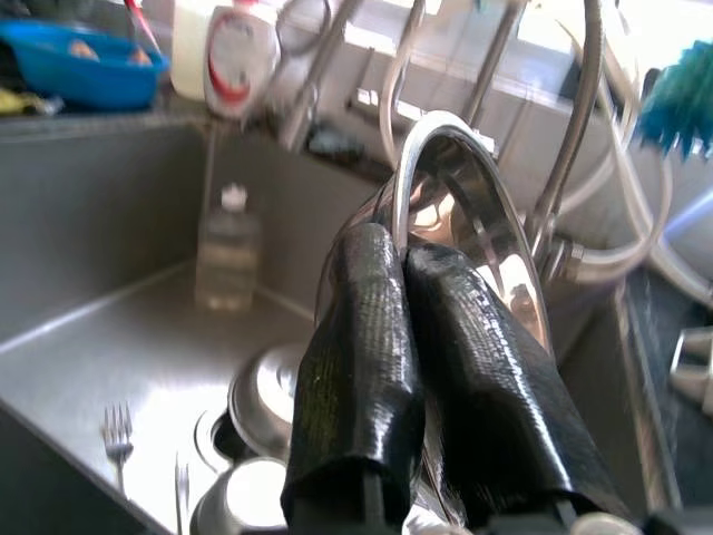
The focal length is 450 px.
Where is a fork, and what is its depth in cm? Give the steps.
Position in the image: (117, 426)
Opposite edges: (105, 449), (132, 448)
Apparent size = sqrt((132 - 105)**2 + (449 - 448)**2) = 27 px
True size ~ 2.4 cm
Distance from the camera = focal length * true size / apparent size = 450 * 2.4 / 27 = 40.0 cm
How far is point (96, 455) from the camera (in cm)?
41.3
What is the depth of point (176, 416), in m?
0.467
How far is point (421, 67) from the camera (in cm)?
51.5
